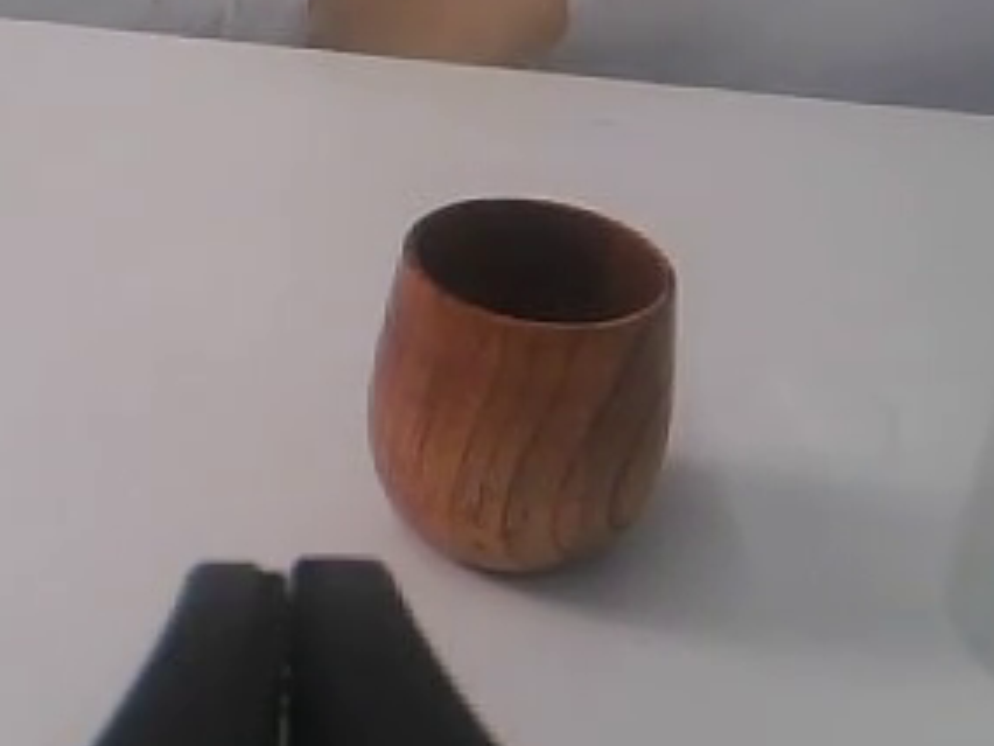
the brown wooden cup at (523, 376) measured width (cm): 7.0
